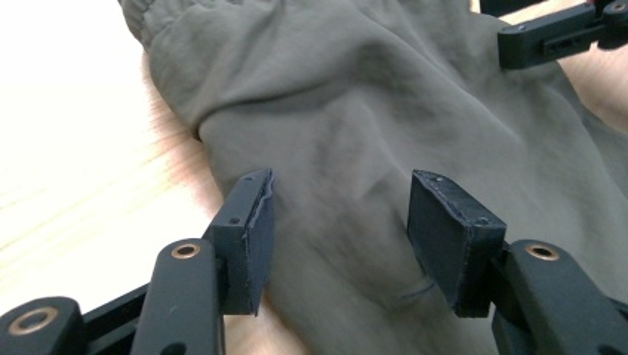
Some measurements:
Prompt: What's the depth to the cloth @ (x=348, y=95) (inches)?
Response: 5.9 in

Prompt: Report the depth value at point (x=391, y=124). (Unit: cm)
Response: 15.6 cm

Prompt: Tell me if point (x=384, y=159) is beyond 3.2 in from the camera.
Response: yes

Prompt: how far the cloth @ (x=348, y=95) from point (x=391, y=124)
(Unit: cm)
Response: 2.6 cm

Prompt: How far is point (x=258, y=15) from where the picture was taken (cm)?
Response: 16.0 cm

